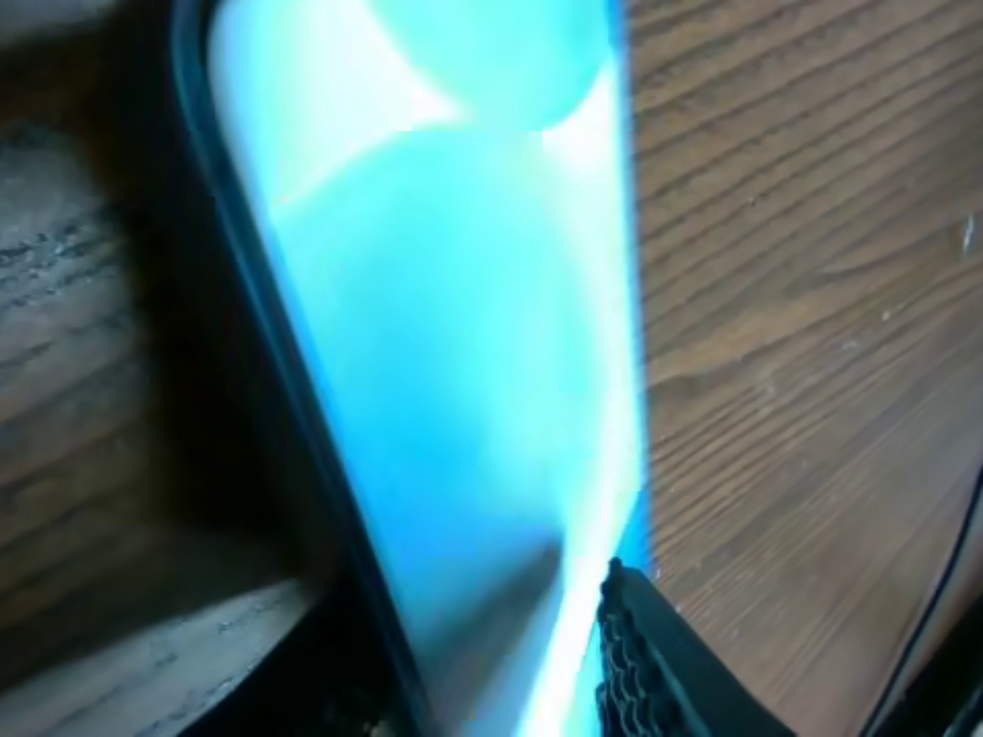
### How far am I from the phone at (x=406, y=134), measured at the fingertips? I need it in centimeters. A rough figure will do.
6

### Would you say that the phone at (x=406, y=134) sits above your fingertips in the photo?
yes

